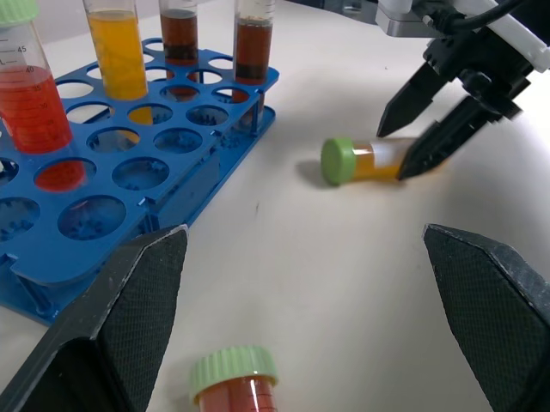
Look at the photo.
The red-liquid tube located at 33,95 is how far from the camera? Approximately 16.1 centimeters.
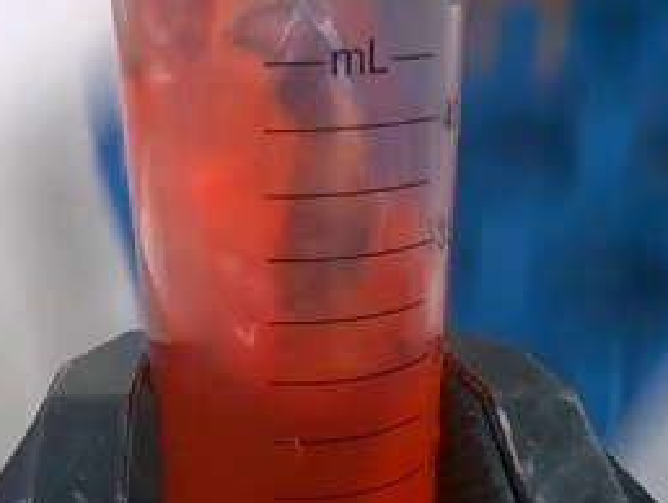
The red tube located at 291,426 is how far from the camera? Approximately 7.9 centimeters.
